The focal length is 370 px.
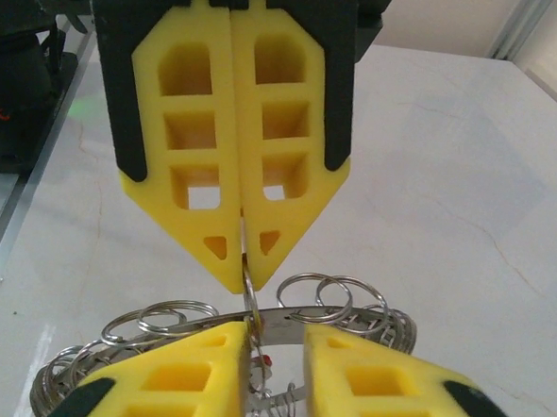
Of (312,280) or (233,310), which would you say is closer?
(233,310)

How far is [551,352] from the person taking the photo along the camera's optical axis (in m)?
0.286

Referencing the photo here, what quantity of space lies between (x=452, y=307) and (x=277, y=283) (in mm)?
143

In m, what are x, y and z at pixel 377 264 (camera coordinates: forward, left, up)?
(0.312, -0.082, -0.047)

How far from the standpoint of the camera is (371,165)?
15.80 inches

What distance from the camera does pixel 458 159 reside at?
0.439 m

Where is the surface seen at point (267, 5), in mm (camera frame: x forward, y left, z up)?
(72, 2, 40)

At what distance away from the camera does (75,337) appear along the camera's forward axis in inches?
8.98

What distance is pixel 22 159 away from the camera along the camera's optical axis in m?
0.307

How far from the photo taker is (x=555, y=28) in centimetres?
64.9

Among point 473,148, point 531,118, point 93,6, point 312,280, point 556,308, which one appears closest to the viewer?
point 93,6

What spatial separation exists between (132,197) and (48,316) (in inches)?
8.18

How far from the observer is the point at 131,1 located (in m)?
0.068

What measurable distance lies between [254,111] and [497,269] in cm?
33.5

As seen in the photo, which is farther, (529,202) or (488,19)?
(488,19)

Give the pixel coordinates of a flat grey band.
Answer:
(340, 311)

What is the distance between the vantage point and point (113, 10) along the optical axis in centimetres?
6.8

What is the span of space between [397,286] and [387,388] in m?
0.242
